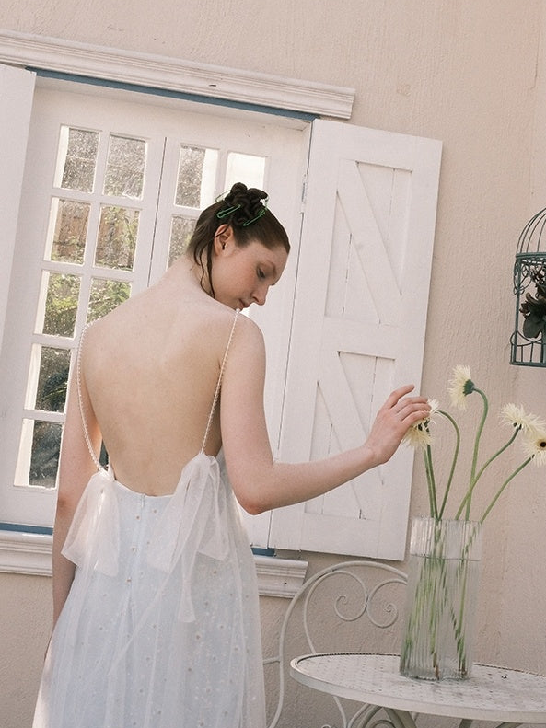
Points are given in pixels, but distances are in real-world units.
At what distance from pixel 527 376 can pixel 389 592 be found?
0.80 m

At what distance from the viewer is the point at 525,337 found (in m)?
3.09

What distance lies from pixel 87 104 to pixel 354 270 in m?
0.99

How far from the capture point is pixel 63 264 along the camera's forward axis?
3.31 m

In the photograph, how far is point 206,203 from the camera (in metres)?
3.41

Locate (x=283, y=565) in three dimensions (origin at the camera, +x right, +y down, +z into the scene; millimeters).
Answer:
(30, 603, 3189)

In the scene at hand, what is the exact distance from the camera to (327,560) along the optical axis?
10.7ft

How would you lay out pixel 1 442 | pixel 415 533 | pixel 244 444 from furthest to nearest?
pixel 1 442 → pixel 415 533 → pixel 244 444

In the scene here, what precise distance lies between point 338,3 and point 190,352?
1971mm

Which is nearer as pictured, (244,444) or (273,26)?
(244,444)

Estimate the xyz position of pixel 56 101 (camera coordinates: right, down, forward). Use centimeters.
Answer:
(-67, -81, 330)

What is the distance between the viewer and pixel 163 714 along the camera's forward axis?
1.75m

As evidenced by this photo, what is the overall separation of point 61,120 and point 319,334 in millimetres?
1043

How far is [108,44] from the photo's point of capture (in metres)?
3.21

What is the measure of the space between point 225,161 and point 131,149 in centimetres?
30

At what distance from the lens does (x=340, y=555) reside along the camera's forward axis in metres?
3.27

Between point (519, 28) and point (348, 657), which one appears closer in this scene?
point (348, 657)

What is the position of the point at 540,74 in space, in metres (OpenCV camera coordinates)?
(0.88, -0.95, 3.51)

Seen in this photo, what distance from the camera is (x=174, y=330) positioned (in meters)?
1.83

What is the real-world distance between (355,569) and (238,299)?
4.99 ft

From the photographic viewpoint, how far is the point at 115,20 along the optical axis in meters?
3.23

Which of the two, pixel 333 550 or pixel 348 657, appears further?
pixel 333 550

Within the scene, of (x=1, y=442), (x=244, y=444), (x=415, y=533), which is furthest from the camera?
(x=1, y=442)
